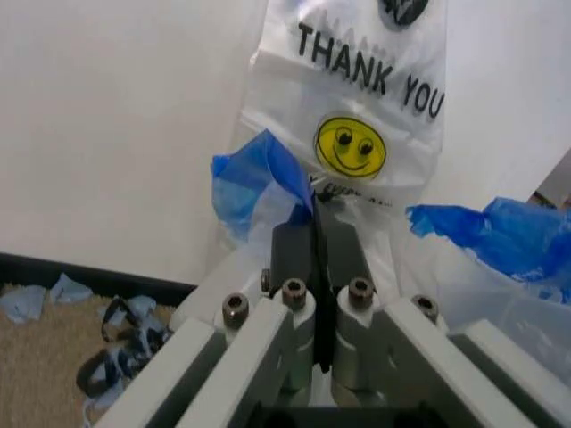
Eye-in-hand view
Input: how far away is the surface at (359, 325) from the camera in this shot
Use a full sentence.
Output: The depth of the surface at (359, 325) is 3.2 inches.
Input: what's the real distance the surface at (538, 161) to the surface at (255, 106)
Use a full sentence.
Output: Going straight from the surface at (538, 161) to the surface at (255, 106) covers 23.2 inches.
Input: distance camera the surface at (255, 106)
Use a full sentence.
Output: From the lens, the surface at (255, 106) is about 14.7 inches away.
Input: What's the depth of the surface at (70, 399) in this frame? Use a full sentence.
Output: The surface at (70, 399) lies at roughly 16.8 inches from the camera.
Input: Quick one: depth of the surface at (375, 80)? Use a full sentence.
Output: In camera coordinates, the surface at (375, 80) has a depth of 14.7 inches.
